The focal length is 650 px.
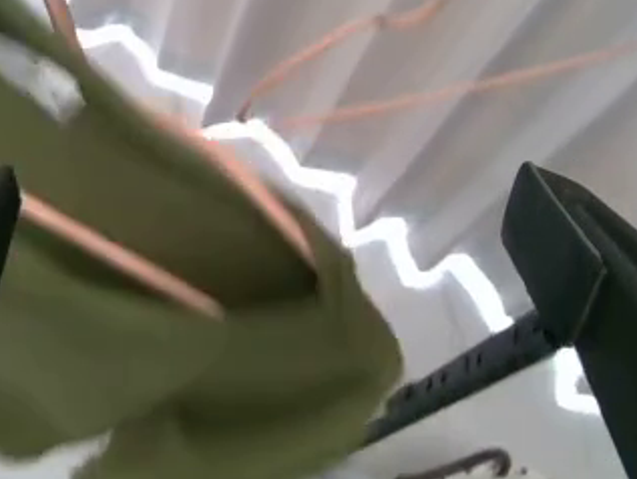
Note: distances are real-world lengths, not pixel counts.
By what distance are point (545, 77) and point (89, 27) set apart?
100.0 centimetres

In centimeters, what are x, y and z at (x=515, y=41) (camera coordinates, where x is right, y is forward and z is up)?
(30.7, 107.5, 31.5)

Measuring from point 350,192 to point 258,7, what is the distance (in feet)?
1.453

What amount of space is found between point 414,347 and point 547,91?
1.850 ft

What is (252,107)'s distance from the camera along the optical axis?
143.1 centimetres

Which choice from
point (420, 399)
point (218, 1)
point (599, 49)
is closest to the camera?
point (420, 399)

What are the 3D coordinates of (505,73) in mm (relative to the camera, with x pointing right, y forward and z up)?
(303, 1118, 275)

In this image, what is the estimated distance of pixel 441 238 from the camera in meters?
1.394

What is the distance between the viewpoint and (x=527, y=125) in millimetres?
1166

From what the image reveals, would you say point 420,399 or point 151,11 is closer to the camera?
point 420,399

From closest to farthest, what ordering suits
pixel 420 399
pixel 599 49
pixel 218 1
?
1. pixel 420 399
2. pixel 599 49
3. pixel 218 1

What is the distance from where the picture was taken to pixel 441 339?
1431 mm

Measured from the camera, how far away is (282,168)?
4.843 feet

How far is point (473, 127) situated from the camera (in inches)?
47.86

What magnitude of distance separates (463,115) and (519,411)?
62.8cm

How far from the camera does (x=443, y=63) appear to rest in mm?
1158

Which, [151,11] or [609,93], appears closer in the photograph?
[609,93]

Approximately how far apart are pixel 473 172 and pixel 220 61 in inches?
22.57

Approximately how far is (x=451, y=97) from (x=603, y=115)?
241 mm

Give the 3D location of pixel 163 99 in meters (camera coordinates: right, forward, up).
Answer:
(-0.351, 1.430, 0.317)

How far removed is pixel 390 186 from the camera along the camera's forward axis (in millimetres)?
1370

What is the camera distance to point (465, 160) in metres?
1.271
